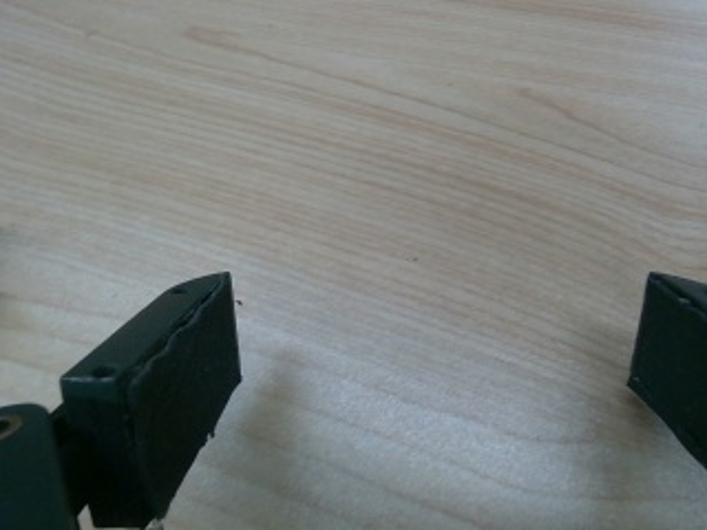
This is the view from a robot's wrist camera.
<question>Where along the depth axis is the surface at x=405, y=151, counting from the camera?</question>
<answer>135 mm</answer>
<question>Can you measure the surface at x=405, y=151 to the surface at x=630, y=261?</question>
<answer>65 mm</answer>
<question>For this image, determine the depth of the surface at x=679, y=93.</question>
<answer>132 mm</answer>
